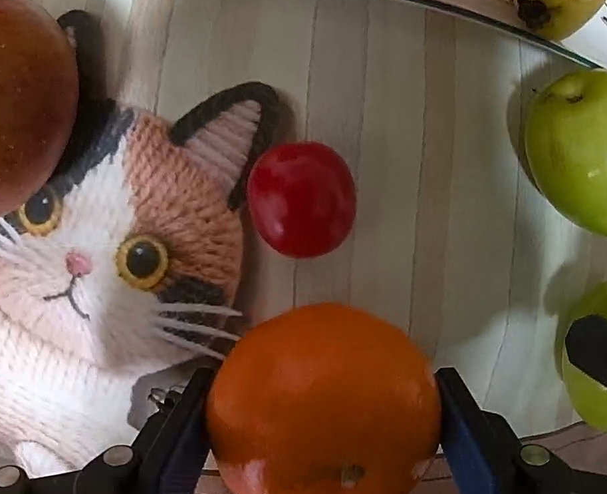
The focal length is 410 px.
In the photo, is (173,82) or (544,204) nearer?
(173,82)

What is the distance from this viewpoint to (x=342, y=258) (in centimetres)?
11.2

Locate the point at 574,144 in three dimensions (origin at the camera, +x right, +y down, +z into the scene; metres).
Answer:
(0.070, -0.028, 0.087)

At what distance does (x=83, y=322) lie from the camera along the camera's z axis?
10.1cm

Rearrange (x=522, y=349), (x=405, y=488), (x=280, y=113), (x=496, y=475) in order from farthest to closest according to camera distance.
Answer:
1. (x=522, y=349)
2. (x=280, y=113)
3. (x=405, y=488)
4. (x=496, y=475)

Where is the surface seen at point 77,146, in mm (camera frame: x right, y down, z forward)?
(-61, -28, 97)

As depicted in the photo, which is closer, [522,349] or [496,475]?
[496,475]

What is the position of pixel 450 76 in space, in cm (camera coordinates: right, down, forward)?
(4.4, -5.3, 11.2)

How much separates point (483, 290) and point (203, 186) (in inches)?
3.57

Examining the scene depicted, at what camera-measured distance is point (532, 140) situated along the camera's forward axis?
0.335 feet

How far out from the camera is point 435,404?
89mm

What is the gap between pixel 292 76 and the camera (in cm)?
10.4

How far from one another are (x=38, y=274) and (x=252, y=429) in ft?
0.241

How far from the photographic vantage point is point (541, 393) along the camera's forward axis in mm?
134

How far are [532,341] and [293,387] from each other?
98 millimetres

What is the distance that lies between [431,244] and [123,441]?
11.2cm

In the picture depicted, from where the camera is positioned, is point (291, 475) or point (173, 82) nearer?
point (291, 475)

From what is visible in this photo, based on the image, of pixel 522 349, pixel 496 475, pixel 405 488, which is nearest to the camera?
pixel 496 475

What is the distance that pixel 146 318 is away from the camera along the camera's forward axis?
10.5 cm

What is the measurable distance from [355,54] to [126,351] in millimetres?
105

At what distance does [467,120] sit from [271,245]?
7.1cm

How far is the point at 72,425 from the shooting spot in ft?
0.341

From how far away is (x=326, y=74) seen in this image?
10.6cm
